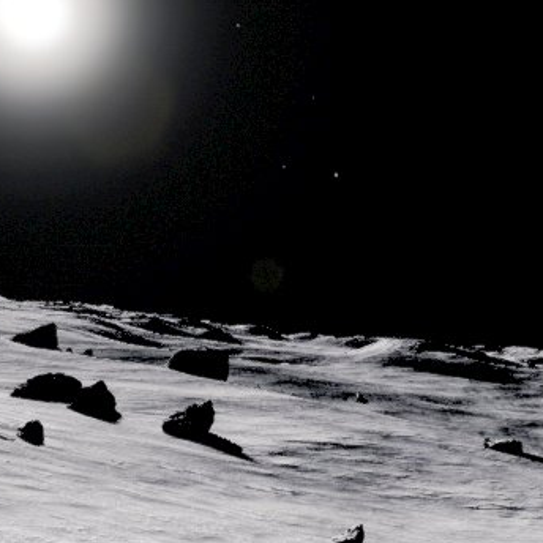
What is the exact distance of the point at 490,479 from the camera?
26.2m

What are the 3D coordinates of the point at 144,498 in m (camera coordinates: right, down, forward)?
(-2.66, 4.93, 10.44)

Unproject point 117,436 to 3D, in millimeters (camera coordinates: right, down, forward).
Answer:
(-6534, 7411, 21797)

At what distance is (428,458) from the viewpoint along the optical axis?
101 feet

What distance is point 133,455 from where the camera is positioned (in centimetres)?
1750

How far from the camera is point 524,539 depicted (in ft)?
48.3

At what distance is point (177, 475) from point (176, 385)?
5352 centimetres

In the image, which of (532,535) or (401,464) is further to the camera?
(401,464)

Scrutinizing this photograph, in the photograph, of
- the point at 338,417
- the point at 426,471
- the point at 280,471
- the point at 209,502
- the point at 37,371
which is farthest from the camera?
the point at 37,371

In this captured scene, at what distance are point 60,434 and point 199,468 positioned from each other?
508 cm

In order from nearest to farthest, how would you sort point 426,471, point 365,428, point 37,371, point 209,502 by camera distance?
point 209,502
point 426,471
point 365,428
point 37,371

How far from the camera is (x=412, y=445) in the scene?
35.5 meters

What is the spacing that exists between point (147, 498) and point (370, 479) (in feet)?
49.0

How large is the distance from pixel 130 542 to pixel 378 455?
85.3 feet

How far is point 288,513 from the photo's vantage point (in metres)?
12.7

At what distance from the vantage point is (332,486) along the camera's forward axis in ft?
62.9

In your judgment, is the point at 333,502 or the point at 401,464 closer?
the point at 333,502

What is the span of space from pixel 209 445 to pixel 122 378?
166 ft

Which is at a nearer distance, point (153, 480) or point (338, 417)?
point (153, 480)

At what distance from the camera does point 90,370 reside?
79783mm

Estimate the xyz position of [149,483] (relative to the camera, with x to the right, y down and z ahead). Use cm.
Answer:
(-313, 566, 1281)

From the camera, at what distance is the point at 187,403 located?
47.5m

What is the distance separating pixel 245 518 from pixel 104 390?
25.7 m
